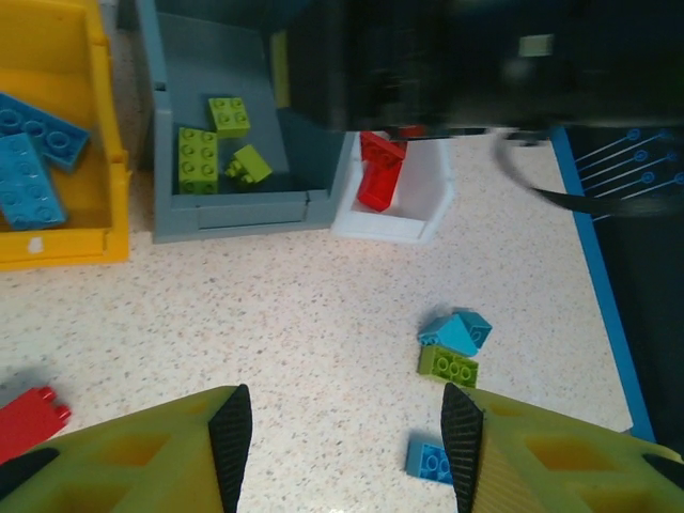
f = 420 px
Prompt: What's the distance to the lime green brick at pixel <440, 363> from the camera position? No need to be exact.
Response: The lime green brick at pixel <440, 363> sits about 0.43 m away.

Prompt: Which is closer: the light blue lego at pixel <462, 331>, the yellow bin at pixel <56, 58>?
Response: The yellow bin is nearer.

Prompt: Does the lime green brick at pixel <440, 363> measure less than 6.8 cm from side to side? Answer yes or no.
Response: yes

